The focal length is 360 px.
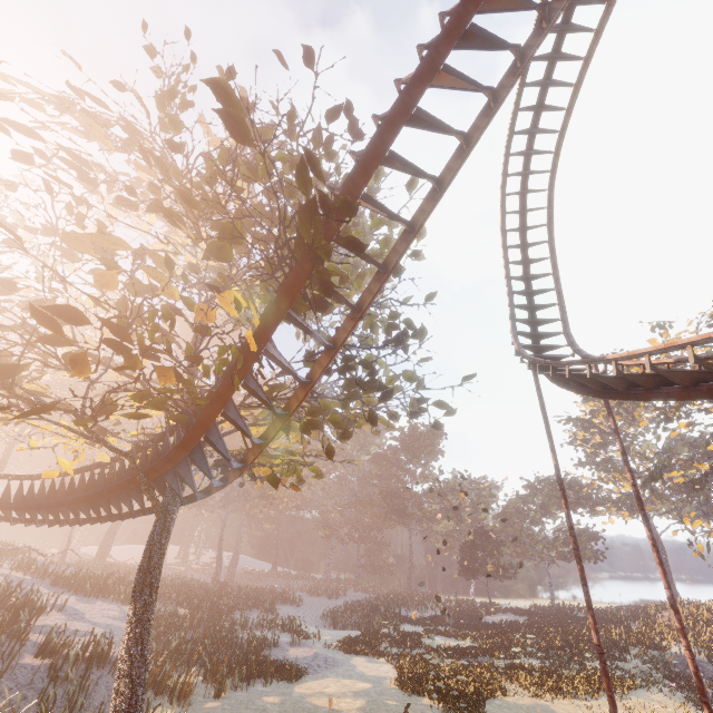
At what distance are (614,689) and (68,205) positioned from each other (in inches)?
1166

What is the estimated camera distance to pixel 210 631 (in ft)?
82.4

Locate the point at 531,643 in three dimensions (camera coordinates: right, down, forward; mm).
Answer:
(13320, 21777, 27062)

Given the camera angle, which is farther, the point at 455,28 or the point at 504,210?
the point at 504,210

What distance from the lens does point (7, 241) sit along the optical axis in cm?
848

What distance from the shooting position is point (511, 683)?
1816cm

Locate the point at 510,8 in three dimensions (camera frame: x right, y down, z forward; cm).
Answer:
(289, -652, 668)

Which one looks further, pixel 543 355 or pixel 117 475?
pixel 543 355

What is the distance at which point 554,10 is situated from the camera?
6695mm

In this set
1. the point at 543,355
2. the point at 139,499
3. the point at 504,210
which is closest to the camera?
the point at 139,499

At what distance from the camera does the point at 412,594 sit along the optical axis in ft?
180

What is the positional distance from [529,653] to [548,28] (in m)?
31.9

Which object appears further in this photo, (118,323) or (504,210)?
(504,210)

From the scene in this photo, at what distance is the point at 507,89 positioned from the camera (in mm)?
6602

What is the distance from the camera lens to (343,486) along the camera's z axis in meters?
75.1

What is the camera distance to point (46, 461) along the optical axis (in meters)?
55.2

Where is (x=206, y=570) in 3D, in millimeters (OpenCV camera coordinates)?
(-26729, 38256, 63594)

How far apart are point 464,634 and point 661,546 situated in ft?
138

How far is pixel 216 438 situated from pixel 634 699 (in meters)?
22.5

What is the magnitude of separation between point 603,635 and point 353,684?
26.2 metres

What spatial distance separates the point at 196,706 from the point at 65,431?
39.0ft

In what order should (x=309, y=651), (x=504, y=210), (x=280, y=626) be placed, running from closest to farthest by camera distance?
(x=504, y=210) < (x=309, y=651) < (x=280, y=626)

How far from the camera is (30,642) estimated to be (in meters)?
15.2
